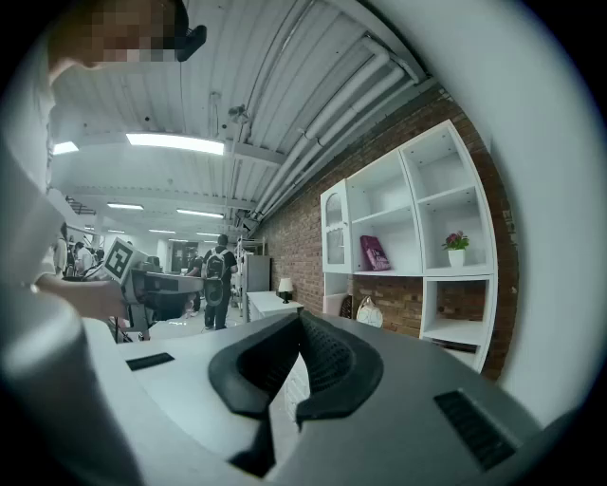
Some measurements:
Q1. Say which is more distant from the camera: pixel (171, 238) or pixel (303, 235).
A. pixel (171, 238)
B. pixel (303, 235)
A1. A.

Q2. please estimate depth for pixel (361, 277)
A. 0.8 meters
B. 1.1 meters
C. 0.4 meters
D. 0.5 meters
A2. B.

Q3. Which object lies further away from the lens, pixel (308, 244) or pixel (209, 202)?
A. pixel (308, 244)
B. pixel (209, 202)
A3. B.

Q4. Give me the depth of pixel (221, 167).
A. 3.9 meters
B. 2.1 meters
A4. B.

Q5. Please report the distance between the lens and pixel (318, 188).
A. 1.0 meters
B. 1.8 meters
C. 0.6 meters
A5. B.

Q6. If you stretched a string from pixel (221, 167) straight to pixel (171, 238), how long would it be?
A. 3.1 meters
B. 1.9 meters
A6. A.

